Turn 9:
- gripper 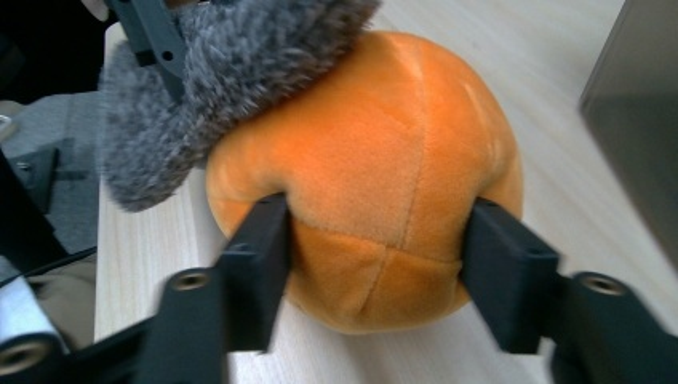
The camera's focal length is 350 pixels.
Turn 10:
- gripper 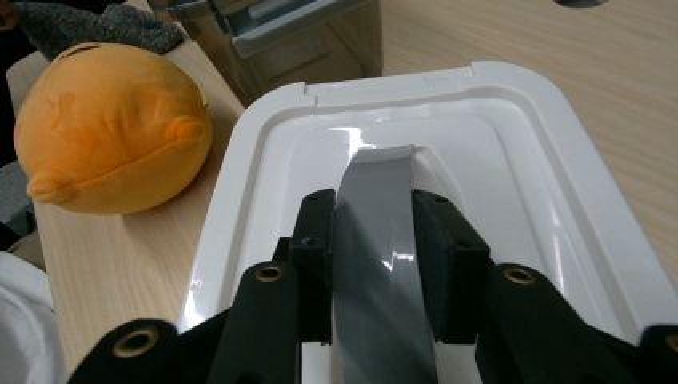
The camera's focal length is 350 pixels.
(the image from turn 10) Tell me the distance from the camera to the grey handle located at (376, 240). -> 8.8 cm.
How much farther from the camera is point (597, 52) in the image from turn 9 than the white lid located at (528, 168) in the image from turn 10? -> 17.9 cm.
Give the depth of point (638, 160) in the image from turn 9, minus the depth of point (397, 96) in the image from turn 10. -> 3.9 cm.
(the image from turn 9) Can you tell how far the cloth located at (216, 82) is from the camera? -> 10.1 cm.
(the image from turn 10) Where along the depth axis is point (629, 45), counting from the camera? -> 27.4 cm.
